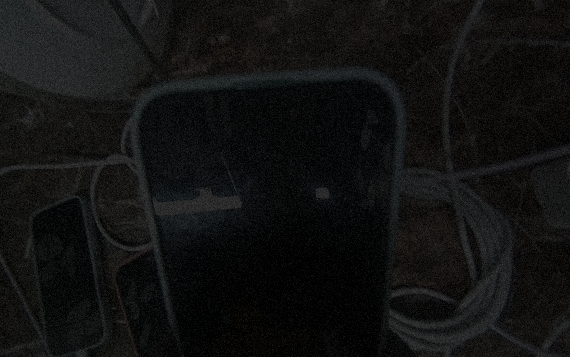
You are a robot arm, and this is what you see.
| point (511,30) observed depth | 9.2 inches |
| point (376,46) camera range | 9.9 inches |
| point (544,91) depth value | 8.7 inches |
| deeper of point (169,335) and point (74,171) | Point (74,171) |
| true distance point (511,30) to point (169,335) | 13.1 inches |
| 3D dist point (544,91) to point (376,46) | 5.7 inches |
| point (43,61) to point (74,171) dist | 6.4 inches |
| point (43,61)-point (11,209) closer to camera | Point (43,61) |
